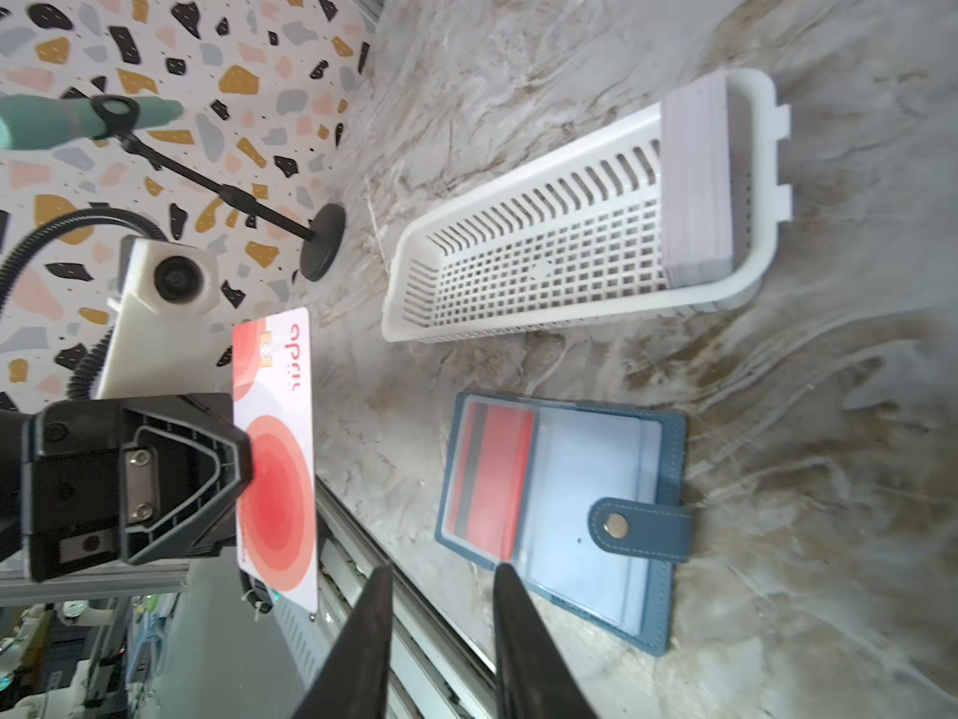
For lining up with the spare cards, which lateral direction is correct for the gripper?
right

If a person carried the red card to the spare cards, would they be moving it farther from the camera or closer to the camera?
closer

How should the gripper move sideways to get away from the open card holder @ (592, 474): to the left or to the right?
left

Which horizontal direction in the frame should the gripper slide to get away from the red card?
left

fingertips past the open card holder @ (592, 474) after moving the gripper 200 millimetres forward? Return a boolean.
true

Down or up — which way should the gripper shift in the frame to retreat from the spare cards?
down

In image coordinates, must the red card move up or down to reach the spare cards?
up

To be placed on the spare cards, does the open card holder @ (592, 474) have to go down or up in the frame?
up

